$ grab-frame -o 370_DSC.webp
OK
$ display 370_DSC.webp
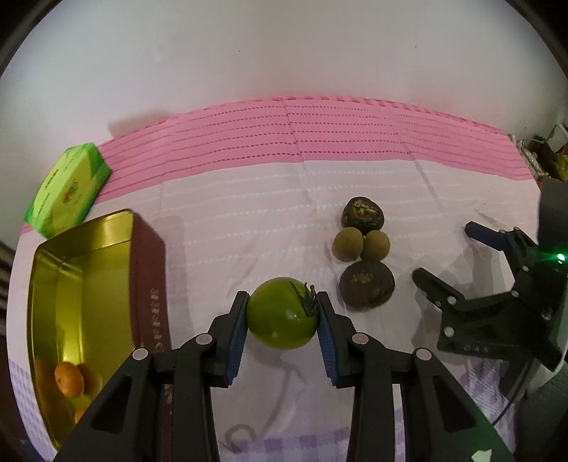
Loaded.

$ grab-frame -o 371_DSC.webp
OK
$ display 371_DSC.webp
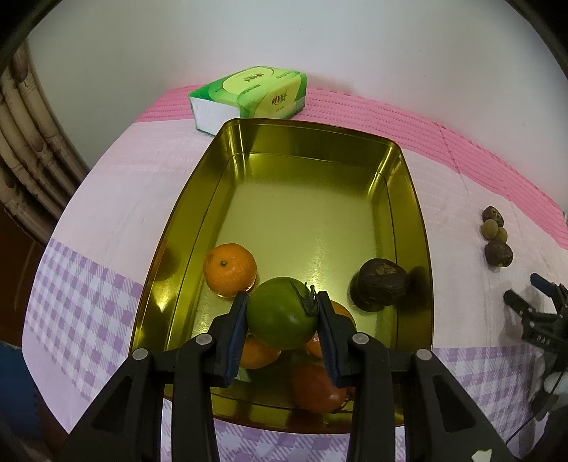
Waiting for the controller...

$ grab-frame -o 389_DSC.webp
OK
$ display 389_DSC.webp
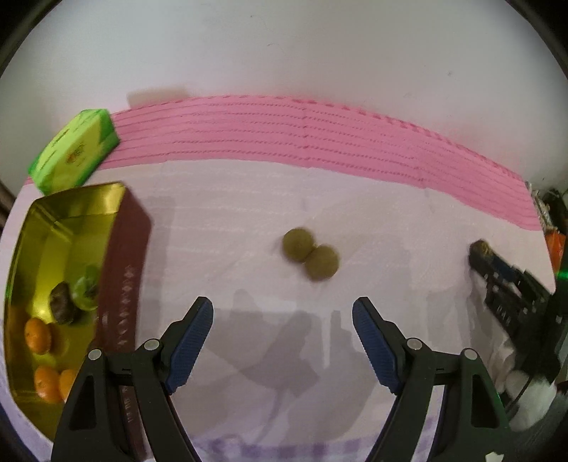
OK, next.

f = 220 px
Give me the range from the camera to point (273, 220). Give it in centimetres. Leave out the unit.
18.4
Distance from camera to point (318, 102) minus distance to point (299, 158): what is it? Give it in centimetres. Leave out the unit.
5.4
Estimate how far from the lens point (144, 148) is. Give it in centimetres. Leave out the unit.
21.6
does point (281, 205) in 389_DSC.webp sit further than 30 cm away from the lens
No
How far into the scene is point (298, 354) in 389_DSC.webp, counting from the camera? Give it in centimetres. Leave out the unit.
14.0
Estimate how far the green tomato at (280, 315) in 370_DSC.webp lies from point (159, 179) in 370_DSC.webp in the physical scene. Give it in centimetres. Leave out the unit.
21.3
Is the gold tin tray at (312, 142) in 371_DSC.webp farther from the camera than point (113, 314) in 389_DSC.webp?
Yes
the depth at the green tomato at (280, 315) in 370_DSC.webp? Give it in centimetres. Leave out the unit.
9.3
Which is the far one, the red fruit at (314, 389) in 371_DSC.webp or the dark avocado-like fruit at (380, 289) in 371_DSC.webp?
dark avocado-like fruit
